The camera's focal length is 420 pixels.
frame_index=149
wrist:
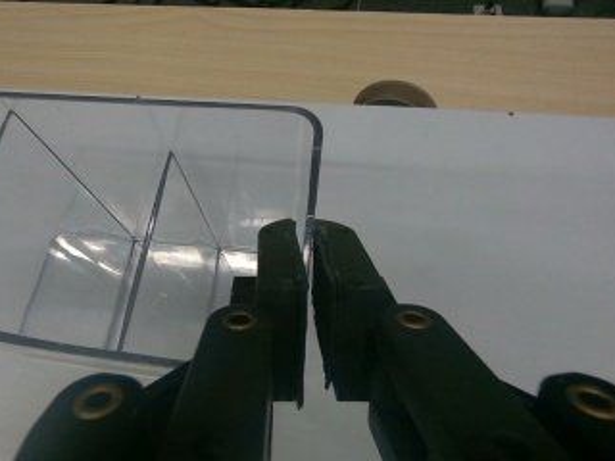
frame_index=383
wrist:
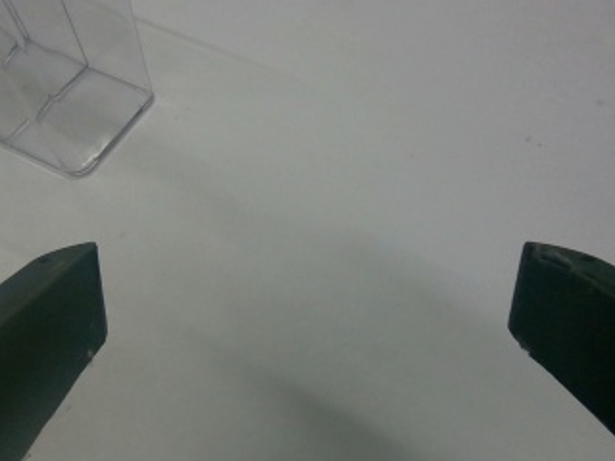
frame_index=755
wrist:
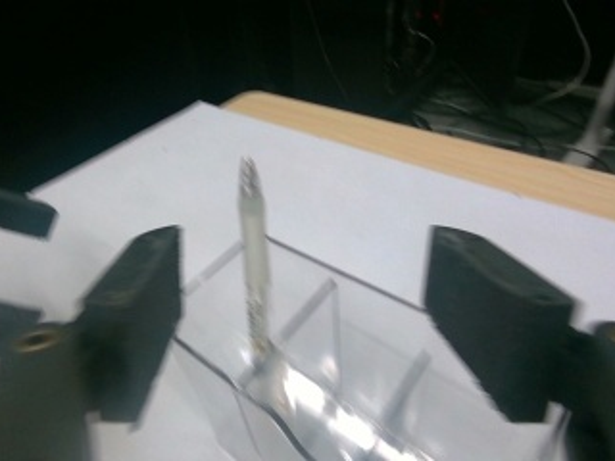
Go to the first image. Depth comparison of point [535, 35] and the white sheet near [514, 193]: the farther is point [535, 35].
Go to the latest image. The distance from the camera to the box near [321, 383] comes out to 24 centimeters.
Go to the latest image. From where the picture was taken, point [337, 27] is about 138 centimeters away.
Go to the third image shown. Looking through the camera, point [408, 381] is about 24 centimeters away.
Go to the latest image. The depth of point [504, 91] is 158 centimeters.
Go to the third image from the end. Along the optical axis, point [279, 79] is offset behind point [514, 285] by 6 centimeters.
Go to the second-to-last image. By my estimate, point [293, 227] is 17 centimeters from the camera.
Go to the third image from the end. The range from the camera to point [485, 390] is 6 centimeters.
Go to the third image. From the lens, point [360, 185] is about 38 centimeters away.
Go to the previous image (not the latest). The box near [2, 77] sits 20 centimeters from the camera.
